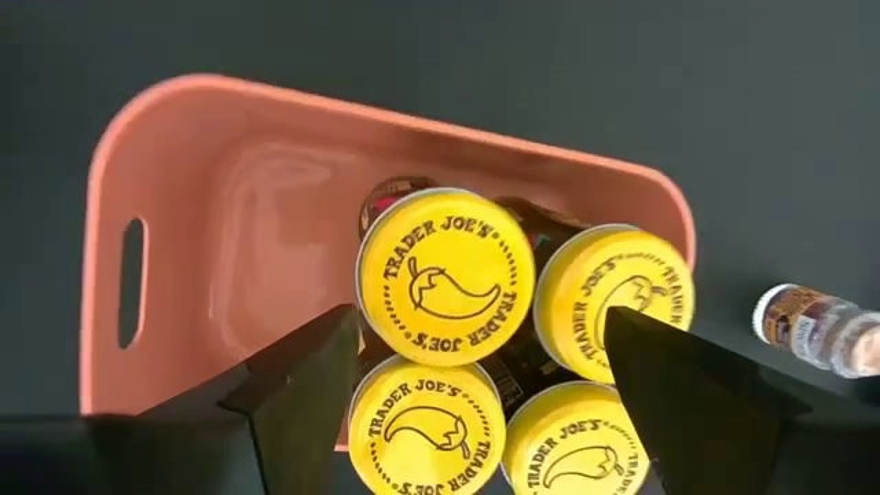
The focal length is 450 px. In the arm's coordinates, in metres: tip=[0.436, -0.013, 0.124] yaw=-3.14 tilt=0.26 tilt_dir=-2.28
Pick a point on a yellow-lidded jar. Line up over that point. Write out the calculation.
Yellow-lidded jar: at (615, 267)
Spot straight below the gripper: (471, 308)
Offset right in the picture ~ 0.044 m
Offset up in the picture ~ 0.010 m
Picture right, in the arm's axes = (cos(yaw), sin(yaw)) = (cos(-3.14), sin(-3.14)) = (-1.000, -0.002)
Picture up, in the arm's axes = (-sin(yaw), cos(yaw)) = (0.002, -1.000)
Move = offset right * picture right + offset up * picture up = 0.044 * (-1.000, -0.002) + 0.010 * (0.002, -1.000) = (-0.044, -0.010) m
New position = tip + move = (0.436, -0.013) + (-0.044, -0.010) = (0.392, -0.023) m
Length of the move = sqrt((-0.044)**2 + (-0.010)**2) = 0.045 m
Lined up before the move (within 0.02 m)? 0.045 >= 0.02, so no
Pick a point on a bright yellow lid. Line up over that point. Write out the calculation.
Bright yellow lid: at (444, 260)
Spot straight below the gripper: (471, 308)
Offset right in the picture ~ -0.007 m
Offset up in the picture ~ 0.014 m
Picture right, in the arm's axes = (cos(yaw), sin(yaw)) = (cos(-3.14), sin(-3.14)) = (-1.000, -0.002)
Picture up, in the arm's axes = (-sin(yaw), cos(yaw)) = (0.002, -1.000)
Move = offset right * picture right + offset up * picture up = -0.007 * (-1.000, -0.002) + 0.014 * (0.002, -1.000) = (0.007, -0.014) m
New position = tip + move = (0.436, -0.013) + (0.007, -0.014) = (0.443, -0.027) m
Length of the move = sqrt(0.007**2 + (-0.014)**2) = 0.016 m
Lined up before the move (within 0.02 m)? 0.016 < 0.02, so yes
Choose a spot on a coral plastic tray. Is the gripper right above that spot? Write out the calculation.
Coral plastic tray: at (242, 164)
Spot straight below the gripper: (471, 308)
Offset right in the picture ~ -0.082 m
Offset up in the picture ~ 0.041 m
Picture right, in the arm's axes = (cos(yaw), sin(yaw)) = (cos(-3.14), sin(-3.14)) = (-1.000, -0.002)
Picture up, in the arm's axes = (-sin(yaw), cos(yaw)) = (0.002, -1.000)
Move = offset right * picture right + offset up * picture up = -0.082 * (-1.000, -0.002) + 0.041 * (0.002, -1.000) = (0.082, -0.041) m
New position = tip + move = (0.436, -0.013) + (0.082, -0.041) = (0.518, -0.054) m
Length of the move = sqrt(0.082**2 + (-0.041)**2) = 0.092 m
Lined up (within 0.02 m)? 0.092 >= 0.02, so no
